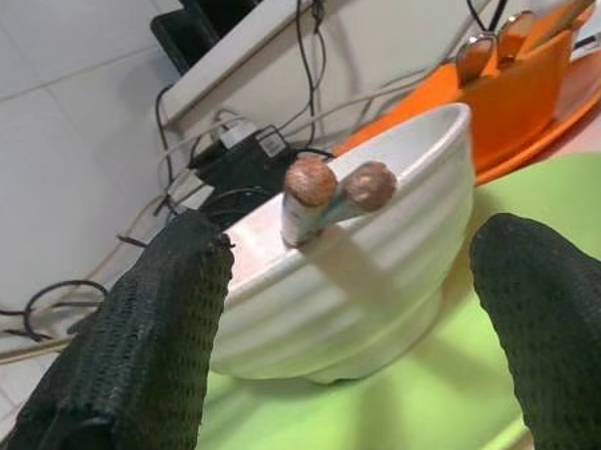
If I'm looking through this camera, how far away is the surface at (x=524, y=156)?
0.307 m
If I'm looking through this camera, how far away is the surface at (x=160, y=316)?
0.071 m
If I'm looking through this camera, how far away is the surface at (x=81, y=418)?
0.060 m
